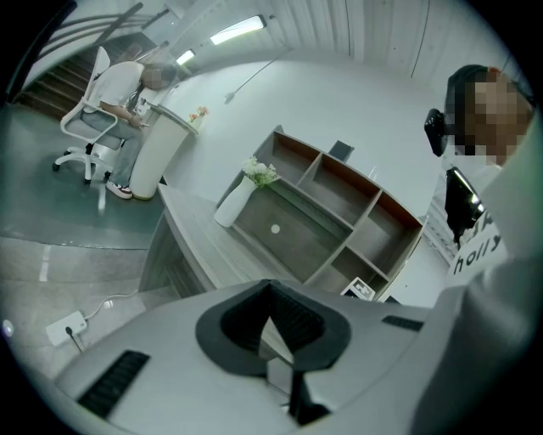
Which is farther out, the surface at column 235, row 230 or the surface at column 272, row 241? The surface at column 272, row 241 lies farther out.
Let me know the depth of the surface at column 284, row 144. Roughly 693mm from the viewpoint.
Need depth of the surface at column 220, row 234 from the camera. The surface at column 220, row 234 sits about 465mm away.
